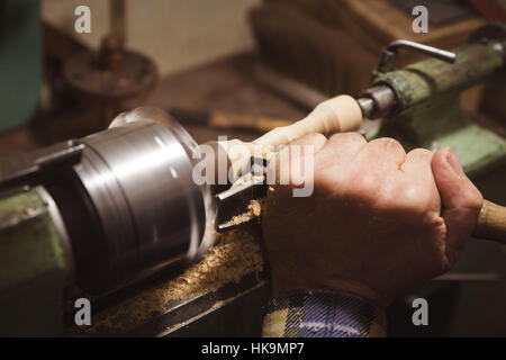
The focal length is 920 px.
1. How long would a straight line from the checkered fabric sleeve located at (x=322, y=316) to the wooden handle in background located at (x=310, y=124) be? Use a full sentence.
Measured in 3D, the distance from the checkered fabric sleeve located at (x=322, y=316) to the wooden handle in background located at (x=310, y=124) is 17.6 cm.
